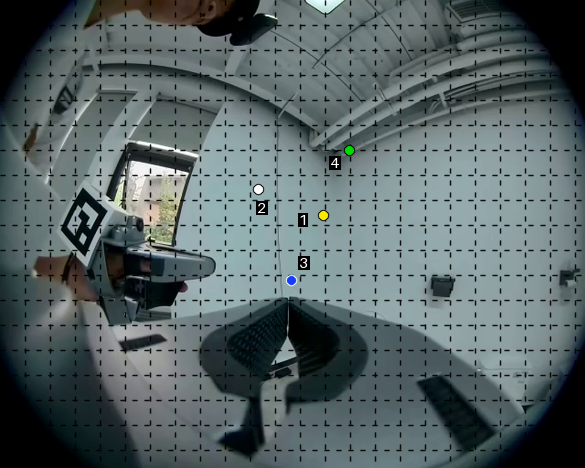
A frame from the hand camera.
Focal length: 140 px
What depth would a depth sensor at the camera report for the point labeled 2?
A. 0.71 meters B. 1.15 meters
B

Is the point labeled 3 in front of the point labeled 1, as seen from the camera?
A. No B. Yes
B

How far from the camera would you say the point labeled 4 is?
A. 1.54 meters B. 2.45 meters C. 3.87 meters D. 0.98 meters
A

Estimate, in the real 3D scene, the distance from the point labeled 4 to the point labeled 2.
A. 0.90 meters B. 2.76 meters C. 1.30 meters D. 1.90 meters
C

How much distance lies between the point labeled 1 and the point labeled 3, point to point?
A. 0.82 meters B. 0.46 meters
A

